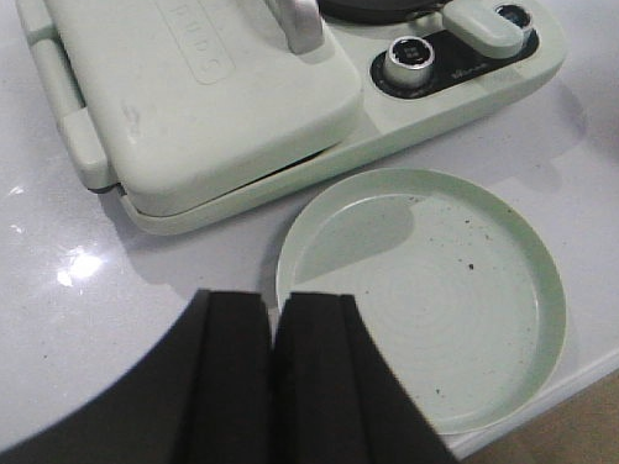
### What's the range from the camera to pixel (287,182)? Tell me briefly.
Depth: 40.4 cm.

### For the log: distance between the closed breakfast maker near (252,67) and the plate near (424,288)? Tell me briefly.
Looks like 18.6 cm.

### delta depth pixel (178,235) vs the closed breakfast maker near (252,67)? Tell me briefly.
Approximately 5.7 cm.

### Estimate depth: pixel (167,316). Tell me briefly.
About 40.7 cm from the camera.

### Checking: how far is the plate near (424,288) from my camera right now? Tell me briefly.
41.8 cm, roughly.

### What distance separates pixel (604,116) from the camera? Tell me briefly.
50.2 cm, roughly.

